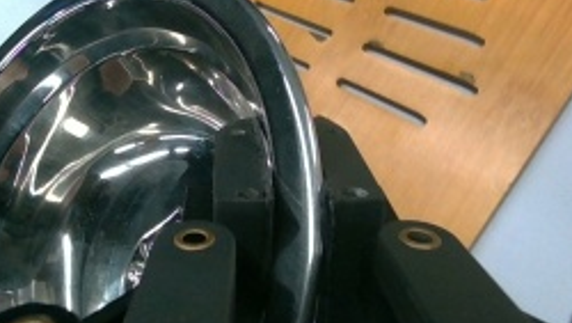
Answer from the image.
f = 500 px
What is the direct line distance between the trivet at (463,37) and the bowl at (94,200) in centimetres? approx. 12.7 centimetres
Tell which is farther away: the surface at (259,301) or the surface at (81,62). the surface at (81,62)
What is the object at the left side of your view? A shiny metal bowl
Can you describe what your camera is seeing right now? Black gripper fingers are on either side of the rim of a shiny metal bowl, with a slotted wooden board lying on a pale surface behind.
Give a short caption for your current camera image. Gripper at a metal bowl's rim
